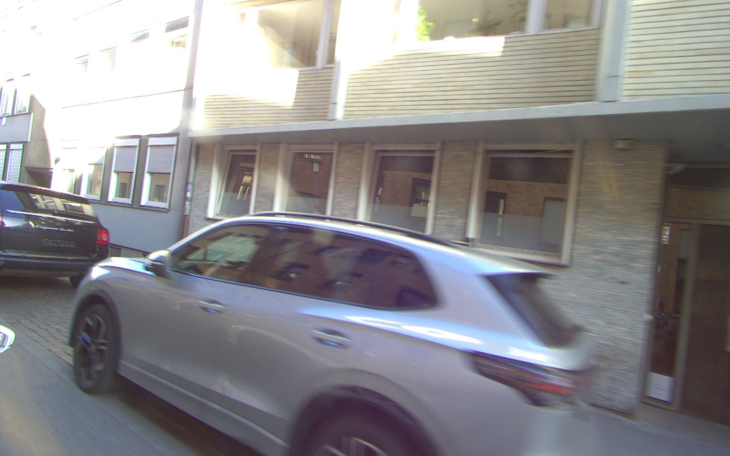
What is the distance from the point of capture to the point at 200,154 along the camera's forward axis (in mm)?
8021

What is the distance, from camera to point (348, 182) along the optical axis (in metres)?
6.20

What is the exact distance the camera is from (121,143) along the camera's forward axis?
9.75 meters

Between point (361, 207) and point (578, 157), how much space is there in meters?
3.10

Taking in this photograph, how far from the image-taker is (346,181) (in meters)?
6.24

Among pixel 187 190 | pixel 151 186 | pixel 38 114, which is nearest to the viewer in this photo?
pixel 187 190

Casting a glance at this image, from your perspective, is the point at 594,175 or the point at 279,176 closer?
the point at 594,175

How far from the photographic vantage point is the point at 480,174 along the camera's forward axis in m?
5.30

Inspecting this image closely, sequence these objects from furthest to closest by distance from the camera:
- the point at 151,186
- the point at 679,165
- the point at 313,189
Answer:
the point at 313,189 → the point at 151,186 → the point at 679,165

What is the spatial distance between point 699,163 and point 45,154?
17.7 m

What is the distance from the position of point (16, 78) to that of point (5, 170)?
3.33 meters

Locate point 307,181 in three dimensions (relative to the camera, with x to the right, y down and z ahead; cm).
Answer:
(-173, -158, 1089)

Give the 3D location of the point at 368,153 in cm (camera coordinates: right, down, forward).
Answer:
(2, -130, 602)

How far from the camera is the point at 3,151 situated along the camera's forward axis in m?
14.2

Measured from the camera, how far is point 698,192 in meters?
7.32

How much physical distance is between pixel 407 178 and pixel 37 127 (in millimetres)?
13642

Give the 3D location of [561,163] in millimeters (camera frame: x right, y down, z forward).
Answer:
(2692, -994, 5176)

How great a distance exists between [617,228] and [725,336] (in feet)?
6.00

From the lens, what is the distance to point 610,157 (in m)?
4.49

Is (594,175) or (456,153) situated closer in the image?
(594,175)

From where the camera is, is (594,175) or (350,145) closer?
(594,175)

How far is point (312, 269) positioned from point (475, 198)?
3.38 metres

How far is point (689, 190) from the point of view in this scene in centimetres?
724
